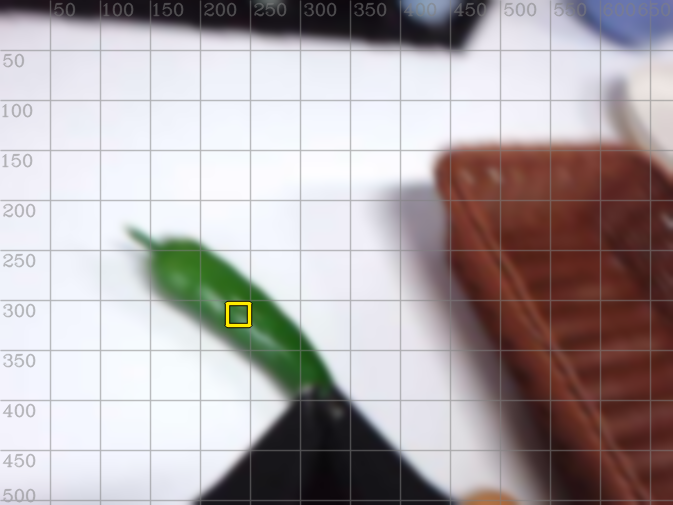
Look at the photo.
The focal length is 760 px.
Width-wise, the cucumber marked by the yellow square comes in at 31 millimeters.
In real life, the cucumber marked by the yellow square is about 131 millimeters long.
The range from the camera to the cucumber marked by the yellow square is 369 millimeters.
